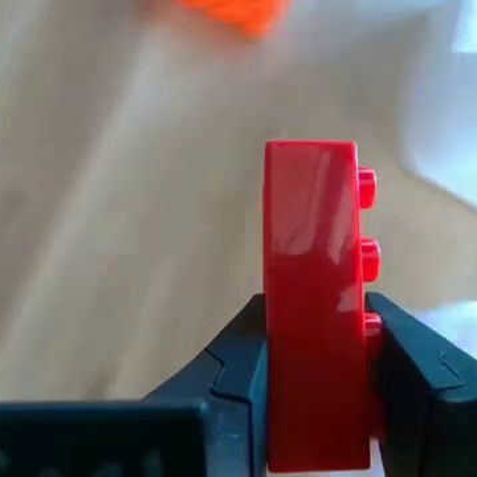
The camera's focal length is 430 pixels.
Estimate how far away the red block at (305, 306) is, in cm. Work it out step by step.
Physical size ~ 1.9 cm
Opposite edges: (265, 307), (364, 305)
Size in pixels = sqrt((364 - 265)**2 + (307 - 305)**2) = 99 px
Depth = focal length * physical size / size in pixels = 430 * 1.9 / 99 = 8.3 cm
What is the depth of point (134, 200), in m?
0.186
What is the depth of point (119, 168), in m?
0.185
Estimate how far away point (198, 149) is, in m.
0.200
